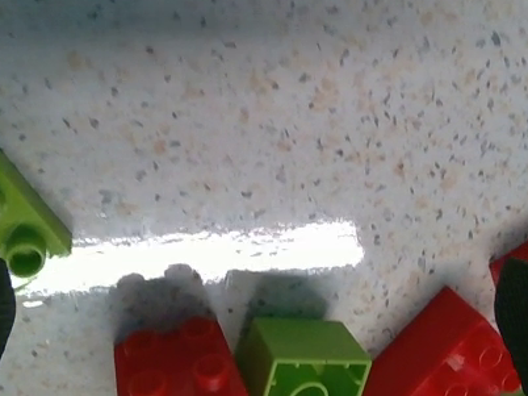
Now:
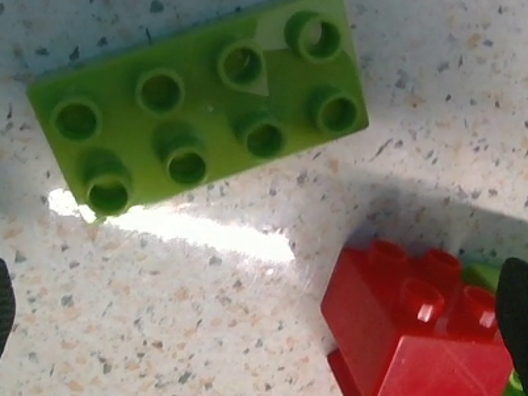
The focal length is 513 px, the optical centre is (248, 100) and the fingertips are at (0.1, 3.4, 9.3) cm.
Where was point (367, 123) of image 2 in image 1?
[70, 246]
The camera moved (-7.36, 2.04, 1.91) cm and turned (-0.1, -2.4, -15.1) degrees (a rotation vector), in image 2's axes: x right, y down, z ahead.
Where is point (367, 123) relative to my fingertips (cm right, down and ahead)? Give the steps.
In image 1: (70, 246)
Lens distortion: small
Corrected for the turn = (70, 246) rotated by (0.1, 2.4, 15.1) degrees = (63, 195)
Shift in x = 63 - 367 = -304 px
Pixels from centre = 63 - 248 = -185 px
Depth = (focal length * move right - pixels from centre * move ahead) / shift = (513 * (-7.36) - (-185) * 1.91) / (-304) = (-3775.68 - (-353.35)) / (-304) = -3422.33 / (-304) = 11.3 cm
Right of the camera = (x - centre x) * depth / focal length = (367 - 248) * 11.3 / 513 = 2.6 cm
Down from the camera = (y - centre y) * depth / focal length = (123 - 100) * 11.3 / 513 = 0.5 cm
Offset = (right, down, depth) - fingertips = (2.6, 0.5, 11.3) - (0.1, 3.4, 9.3) = (2.5, -2.9, 2.0) cm
Is that point where the fingertips would close? no
